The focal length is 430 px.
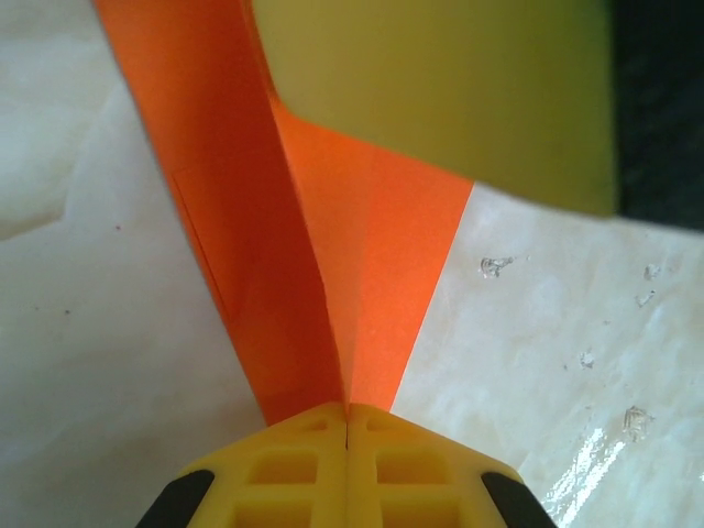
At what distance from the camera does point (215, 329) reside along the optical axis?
0.292ft

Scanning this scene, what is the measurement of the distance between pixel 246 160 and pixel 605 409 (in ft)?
0.49

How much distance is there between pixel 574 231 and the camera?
0.14 metres

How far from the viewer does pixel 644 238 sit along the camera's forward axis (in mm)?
159

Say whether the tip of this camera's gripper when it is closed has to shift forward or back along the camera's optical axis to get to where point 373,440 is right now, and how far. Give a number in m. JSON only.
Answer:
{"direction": "back", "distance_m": 0.019}

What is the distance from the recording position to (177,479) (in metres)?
0.06

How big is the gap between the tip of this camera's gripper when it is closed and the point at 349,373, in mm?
13

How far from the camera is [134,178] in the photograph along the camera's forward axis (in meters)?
0.08

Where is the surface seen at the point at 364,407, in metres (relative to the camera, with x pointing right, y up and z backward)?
(0.004, -0.029, -0.088)

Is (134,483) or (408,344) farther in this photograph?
(408,344)

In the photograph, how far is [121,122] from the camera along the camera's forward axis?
79 mm

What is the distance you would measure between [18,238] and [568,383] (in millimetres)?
154

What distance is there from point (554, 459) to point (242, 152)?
13.7 cm

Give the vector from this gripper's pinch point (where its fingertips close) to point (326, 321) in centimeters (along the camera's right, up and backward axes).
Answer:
(-0.5, 2.2, -0.5)

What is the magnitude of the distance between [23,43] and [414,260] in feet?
0.29

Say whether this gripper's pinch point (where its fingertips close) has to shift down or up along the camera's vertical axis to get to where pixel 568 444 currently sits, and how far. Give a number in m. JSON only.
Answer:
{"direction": "down", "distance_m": 0.026}

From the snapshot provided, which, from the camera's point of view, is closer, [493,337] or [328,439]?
[328,439]

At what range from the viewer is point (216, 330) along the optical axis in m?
0.09

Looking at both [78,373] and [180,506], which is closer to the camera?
[180,506]

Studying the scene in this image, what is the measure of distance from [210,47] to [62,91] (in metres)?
0.03

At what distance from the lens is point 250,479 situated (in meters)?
0.07

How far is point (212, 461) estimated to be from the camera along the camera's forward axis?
6.7cm

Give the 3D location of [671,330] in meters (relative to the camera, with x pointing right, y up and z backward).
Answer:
(0.131, -0.025, -0.171)

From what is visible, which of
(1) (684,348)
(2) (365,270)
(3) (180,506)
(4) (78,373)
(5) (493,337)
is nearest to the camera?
(3) (180,506)

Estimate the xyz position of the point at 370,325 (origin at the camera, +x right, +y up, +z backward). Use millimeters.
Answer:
(6, -14, -105)

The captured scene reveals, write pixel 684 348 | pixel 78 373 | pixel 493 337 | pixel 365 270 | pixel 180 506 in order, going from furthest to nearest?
pixel 684 348 → pixel 493 337 → pixel 365 270 → pixel 78 373 → pixel 180 506

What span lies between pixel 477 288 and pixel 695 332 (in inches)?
4.97
